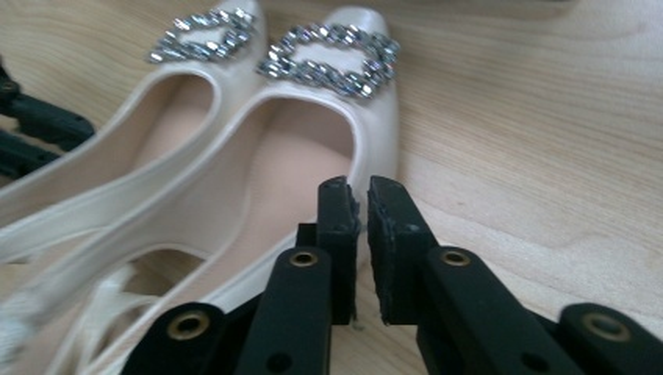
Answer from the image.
### Which one is less deep in the scene, the shoe near (x=311, y=132) or the jewelled buckle near (x=357, y=85)?
[a] the jewelled buckle
[b] the shoe
[a] the jewelled buckle

### Give an estimate of the overall length of the jewelled buckle near (x=357, y=85).
[a] 0.027 meters
[b] 0.054 meters
[c] 0.109 meters
[d] 0.013 meters
[b] 0.054 meters

